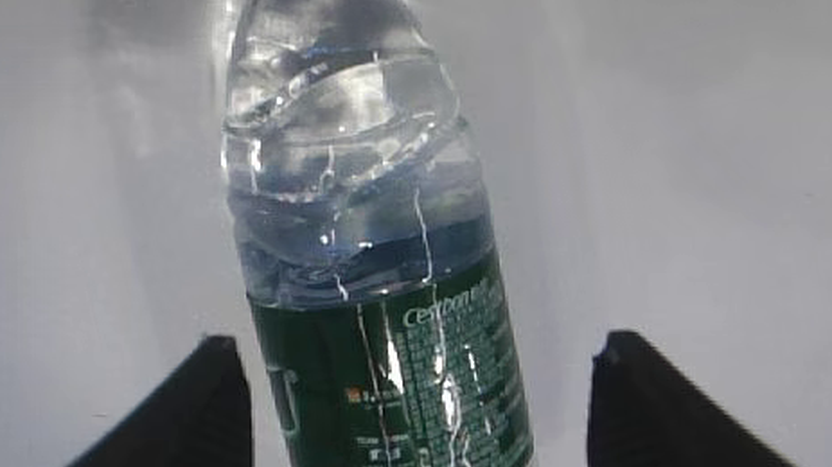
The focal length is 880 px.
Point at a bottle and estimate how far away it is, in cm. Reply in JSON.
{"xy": [378, 334], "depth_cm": 18.6}
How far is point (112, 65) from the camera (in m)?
0.22
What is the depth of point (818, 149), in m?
0.27
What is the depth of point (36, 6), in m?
0.21
